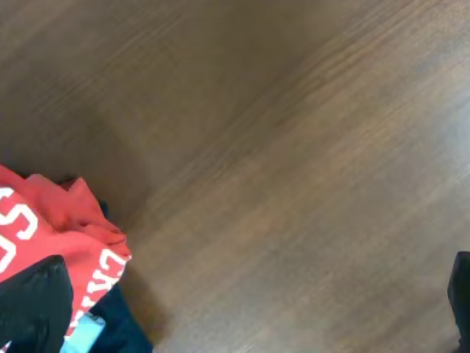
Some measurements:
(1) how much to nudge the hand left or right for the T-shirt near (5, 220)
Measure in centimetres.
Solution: The arm's lateral step to align the jaws with the T-shirt near (5, 220) is 23.1 cm left.
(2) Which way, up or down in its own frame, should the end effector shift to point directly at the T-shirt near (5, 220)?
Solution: In the gripper's frame, the vertical direction toward the T-shirt near (5, 220) is down.
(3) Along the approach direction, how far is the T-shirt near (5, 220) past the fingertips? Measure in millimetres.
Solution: The axial distance from the jaws to the T-shirt near (5, 220) is 207 mm.
